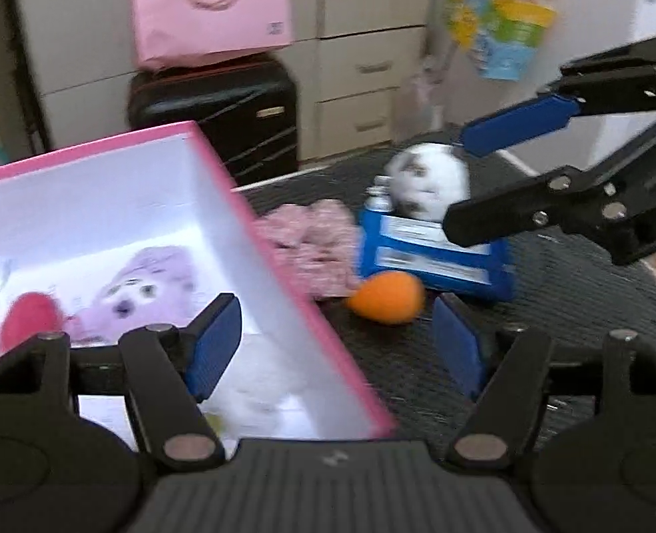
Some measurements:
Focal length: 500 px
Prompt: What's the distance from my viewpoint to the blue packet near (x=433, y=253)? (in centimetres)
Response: About 41.1 centimetres.

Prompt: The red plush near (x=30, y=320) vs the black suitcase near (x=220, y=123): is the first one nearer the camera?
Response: Yes

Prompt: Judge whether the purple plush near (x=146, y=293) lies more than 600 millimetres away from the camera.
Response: No

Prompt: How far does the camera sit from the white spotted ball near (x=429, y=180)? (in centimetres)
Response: Roughly 41.2 centimetres.

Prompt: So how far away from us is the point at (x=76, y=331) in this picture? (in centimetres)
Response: About 31.7 centimetres from the camera.

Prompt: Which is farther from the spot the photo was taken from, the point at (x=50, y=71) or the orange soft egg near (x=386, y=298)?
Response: Looks like the point at (x=50, y=71).

